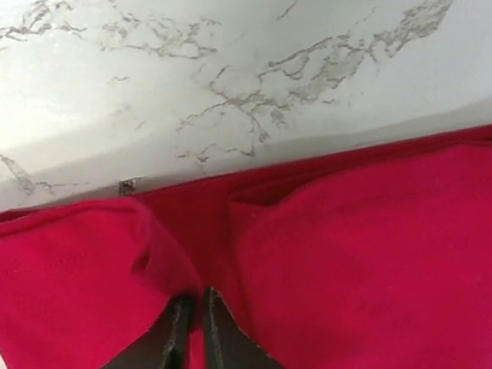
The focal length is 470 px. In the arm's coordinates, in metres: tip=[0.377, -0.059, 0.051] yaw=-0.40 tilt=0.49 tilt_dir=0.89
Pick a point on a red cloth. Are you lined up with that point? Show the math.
Red cloth: pixel (367, 263)
Going straight down, the gripper lands at: (185, 276)
Offset right in the image ~ 0.073 m
Offset up in the image ~ -0.004 m
Image right, in the arm's axes = (cos(yaw), sin(yaw)) = (cos(-0.40), sin(-0.40)) = (0.921, -0.389)
Image up, in the arm's axes = (-sin(yaw), cos(yaw)) = (0.389, 0.921)
Move = offset right * image right + offset up * image up = 0.073 * (0.921, -0.389) + (-0.004) * (0.389, 0.921) = (0.066, -0.032) m
Target = tip + move = (0.377, -0.059) + (0.066, -0.032) = (0.443, -0.091) m
Length of the move = sqrt(0.066**2 + (-0.032)**2) = 0.073 m
Lined up (within 0.02 m)? 0.073 >= 0.02, so no
